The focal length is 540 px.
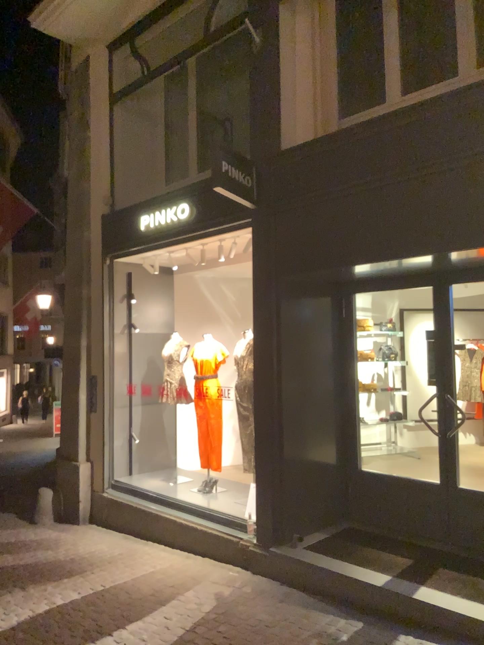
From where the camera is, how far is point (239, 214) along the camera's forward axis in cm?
478

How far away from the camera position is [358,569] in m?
3.90

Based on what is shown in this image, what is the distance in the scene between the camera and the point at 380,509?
480 centimetres

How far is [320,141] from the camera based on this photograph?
4.25 m

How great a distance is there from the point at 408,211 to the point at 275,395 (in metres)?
1.81

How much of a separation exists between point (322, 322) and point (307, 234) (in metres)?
0.93

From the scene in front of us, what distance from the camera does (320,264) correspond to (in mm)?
4285

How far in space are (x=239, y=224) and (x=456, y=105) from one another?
196cm

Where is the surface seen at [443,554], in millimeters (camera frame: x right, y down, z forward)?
(1571, 1852, 4191)

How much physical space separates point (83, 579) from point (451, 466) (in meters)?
3.21

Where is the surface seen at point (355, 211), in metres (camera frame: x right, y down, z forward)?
(0.85, -0.77, 4.02)

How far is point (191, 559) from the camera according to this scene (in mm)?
4922

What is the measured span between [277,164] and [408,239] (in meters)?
1.40

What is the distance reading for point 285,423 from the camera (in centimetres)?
450

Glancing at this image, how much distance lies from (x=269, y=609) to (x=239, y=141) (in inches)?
150

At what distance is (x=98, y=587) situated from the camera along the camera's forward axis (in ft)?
14.3

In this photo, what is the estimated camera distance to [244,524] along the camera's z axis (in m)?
4.81

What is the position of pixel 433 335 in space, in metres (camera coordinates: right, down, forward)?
(1.60, 0.16, 4.50)
